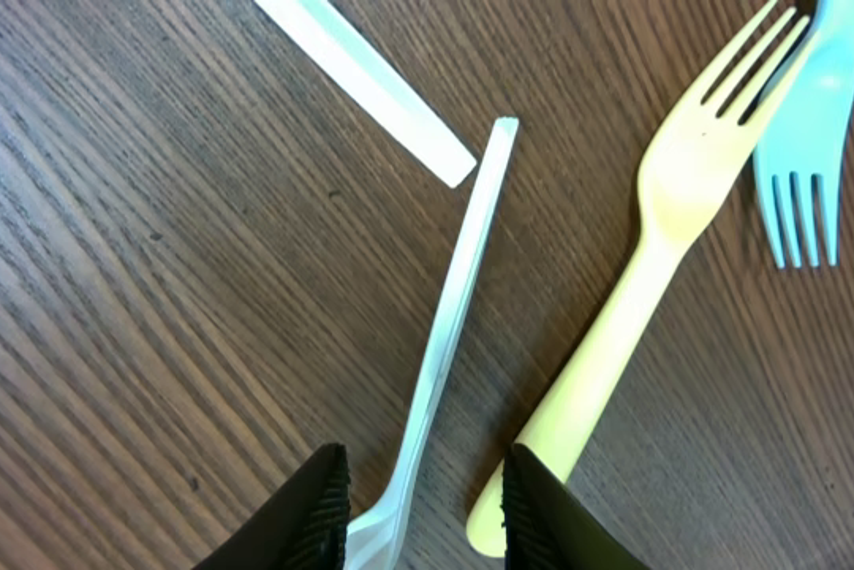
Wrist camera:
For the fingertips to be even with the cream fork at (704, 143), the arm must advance 2.4 inches.
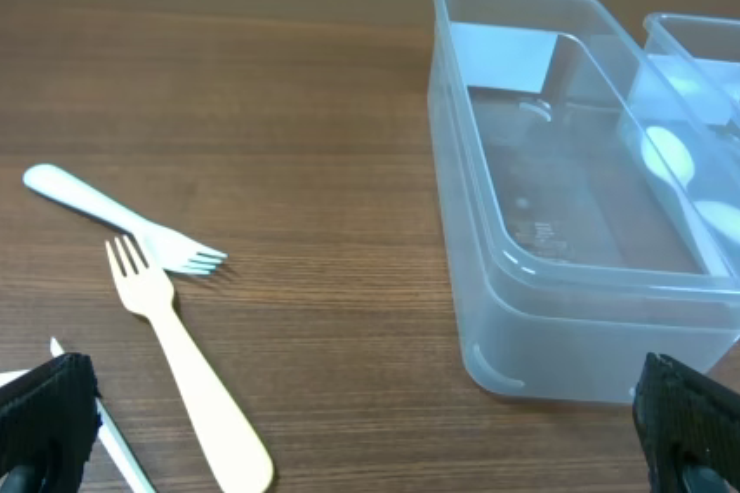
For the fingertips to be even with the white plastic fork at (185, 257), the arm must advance 7.7 inches.
